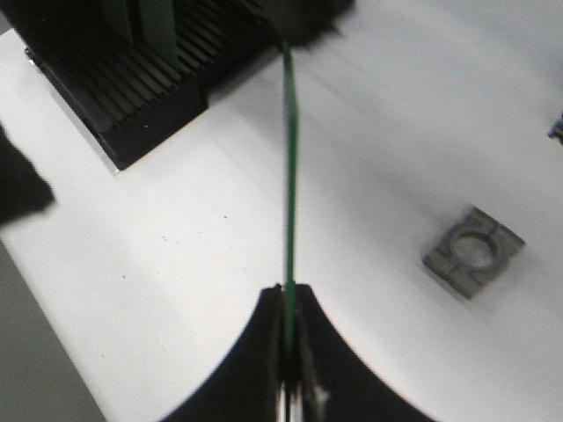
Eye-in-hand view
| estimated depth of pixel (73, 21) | 396 millimeters |
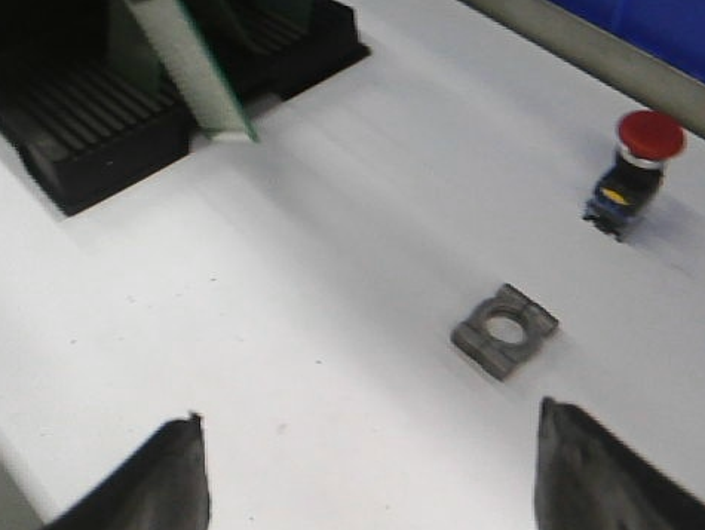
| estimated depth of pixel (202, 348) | 397 millimeters |
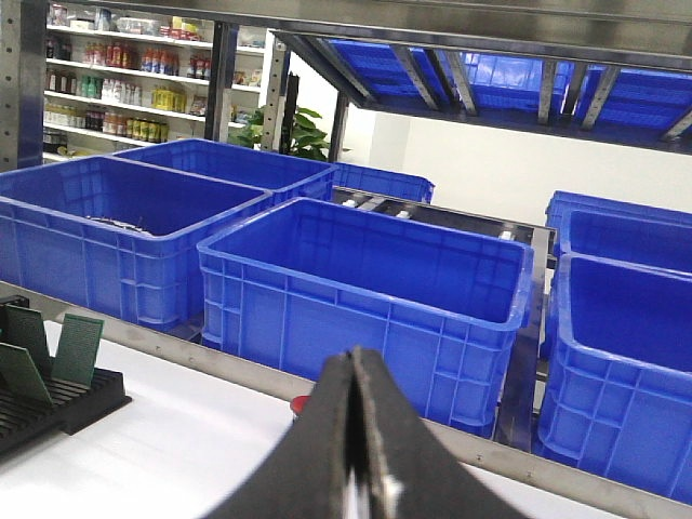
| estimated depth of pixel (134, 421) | 596 millimeters |
